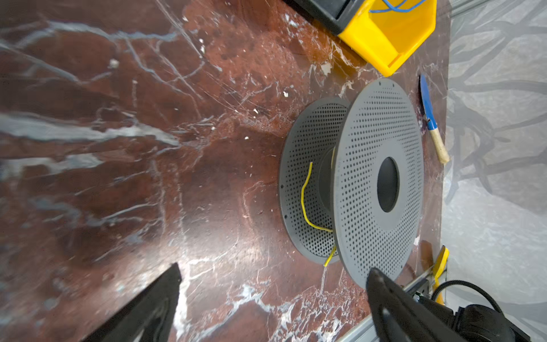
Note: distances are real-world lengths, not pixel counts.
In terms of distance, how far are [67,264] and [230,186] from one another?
10.4cm

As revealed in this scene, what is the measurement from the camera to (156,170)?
0.132m

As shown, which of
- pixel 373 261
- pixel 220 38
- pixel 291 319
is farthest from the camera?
pixel 291 319

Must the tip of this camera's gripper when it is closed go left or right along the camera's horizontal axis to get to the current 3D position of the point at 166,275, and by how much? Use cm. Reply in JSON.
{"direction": "left", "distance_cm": 4.7}

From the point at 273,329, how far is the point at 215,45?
255 millimetres

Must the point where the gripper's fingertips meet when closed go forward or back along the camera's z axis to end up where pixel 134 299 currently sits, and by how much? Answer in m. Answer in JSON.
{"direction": "back", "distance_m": 0.021}

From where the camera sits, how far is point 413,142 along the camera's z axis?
0.775 feet

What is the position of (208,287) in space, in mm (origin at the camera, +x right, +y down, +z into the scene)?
(-52, 89, 156)

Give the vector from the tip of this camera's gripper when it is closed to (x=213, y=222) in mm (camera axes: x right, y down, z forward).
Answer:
(-47, -11, 63)

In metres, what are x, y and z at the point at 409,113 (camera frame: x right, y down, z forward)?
(0.162, -0.063, 0.226)

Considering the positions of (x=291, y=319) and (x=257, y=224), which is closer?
(x=257, y=224)

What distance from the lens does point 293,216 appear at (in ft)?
0.680

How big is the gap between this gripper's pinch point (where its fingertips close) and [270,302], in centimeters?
12.5

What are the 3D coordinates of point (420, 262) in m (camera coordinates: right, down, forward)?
(0.366, 0.212, 0.471)

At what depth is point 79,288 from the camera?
0.364 ft

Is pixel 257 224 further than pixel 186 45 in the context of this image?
Yes

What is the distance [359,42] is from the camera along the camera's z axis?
214 mm

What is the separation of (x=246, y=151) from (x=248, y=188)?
32mm

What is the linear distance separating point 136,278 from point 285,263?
0.132 meters

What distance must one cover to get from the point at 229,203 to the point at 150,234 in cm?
5.9

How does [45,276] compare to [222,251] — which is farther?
[222,251]

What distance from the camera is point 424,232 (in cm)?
47.9

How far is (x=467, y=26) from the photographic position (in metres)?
0.600

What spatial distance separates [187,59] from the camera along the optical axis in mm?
142

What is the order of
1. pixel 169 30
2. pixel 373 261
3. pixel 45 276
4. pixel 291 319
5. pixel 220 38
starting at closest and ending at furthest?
pixel 45 276, pixel 169 30, pixel 220 38, pixel 373 261, pixel 291 319

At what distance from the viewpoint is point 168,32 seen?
0.441ft

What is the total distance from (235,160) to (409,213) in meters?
0.218
